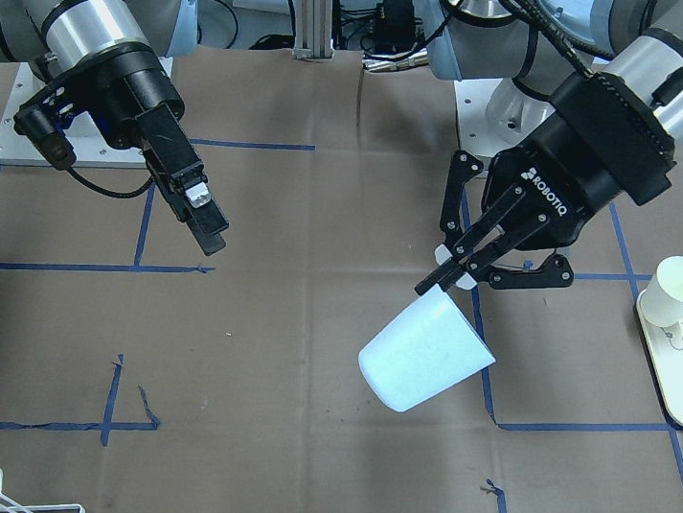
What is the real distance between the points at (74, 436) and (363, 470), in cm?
36.3
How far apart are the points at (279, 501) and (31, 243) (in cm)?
53.5
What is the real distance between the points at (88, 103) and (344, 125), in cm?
61.1
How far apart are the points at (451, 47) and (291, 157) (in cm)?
30.5
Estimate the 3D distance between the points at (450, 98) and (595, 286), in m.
0.417
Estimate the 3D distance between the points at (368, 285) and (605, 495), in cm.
42.0
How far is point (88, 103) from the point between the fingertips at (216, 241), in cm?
15.5
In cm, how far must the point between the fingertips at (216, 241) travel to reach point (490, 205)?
24.9
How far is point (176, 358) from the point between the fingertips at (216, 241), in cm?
34.7
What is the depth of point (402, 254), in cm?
99.6
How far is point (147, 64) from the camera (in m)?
0.554
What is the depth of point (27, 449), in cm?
82.1
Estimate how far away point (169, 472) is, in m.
0.815
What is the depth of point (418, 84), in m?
1.144
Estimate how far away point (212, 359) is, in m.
0.897
